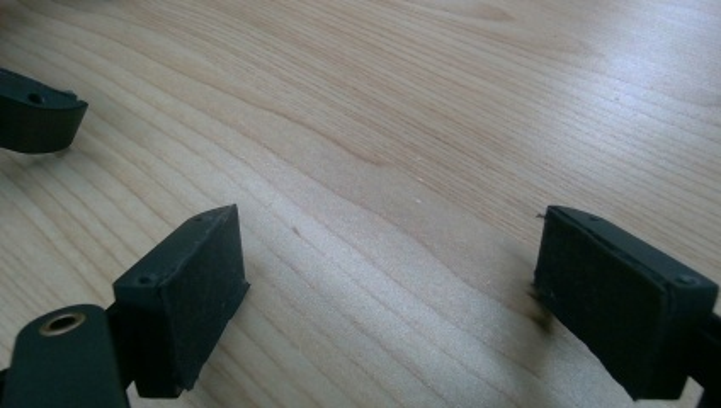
Q: Give the depth of the surface at (x=65, y=143) relative to the camera. (in cm) A rough figure will do. Leave out the unit.
A: 11
Q: In three-dimensional space, how far apart are the surface at (x=174, y=317) and the surface at (x=395, y=330)? (in cm) A rough figure will do. Leave out the unit.
A: 5
Q: Is the surface at (x=529, y=220) more distant from the camera than 6 centimetres?
A: Yep
Q: Which would the camera see as farther away: the surface at (x=368, y=357) or the surface at (x=611, y=172)?
A: surface at (x=611, y=172)
Q: Given 20 centimetres, is the surface at (x=395, y=330) nearer the camera than that?
A: Yep
Q: What's the distance to the surface at (x=106, y=237) from the camera position? (in cm) A rough figure will do. Leave out the unit.
A: 11
